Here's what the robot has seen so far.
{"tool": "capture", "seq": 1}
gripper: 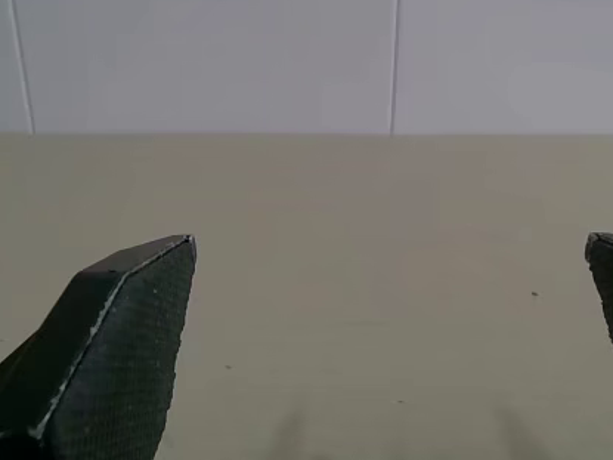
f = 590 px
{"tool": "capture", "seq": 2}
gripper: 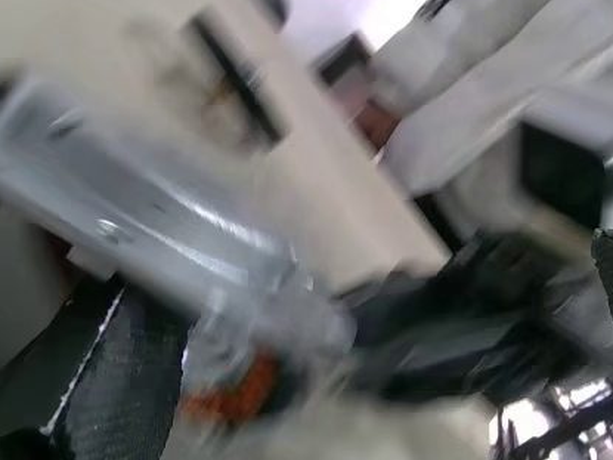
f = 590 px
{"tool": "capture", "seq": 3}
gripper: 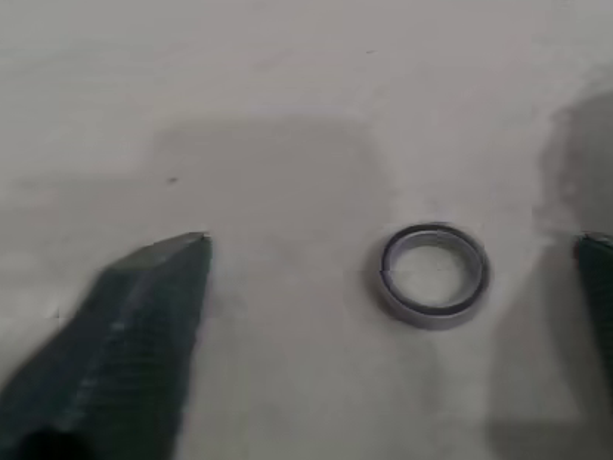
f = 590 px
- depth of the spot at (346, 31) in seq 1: 56.9 cm
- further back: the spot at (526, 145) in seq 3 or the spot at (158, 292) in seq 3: The spot at (526, 145) in seq 3
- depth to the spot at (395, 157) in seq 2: 79.5 cm
